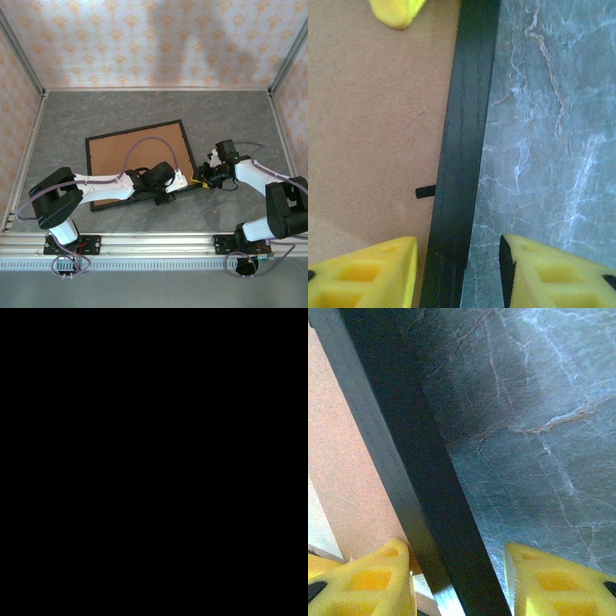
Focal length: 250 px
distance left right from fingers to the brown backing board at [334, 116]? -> 67mm to the left
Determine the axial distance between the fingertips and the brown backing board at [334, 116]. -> 64mm
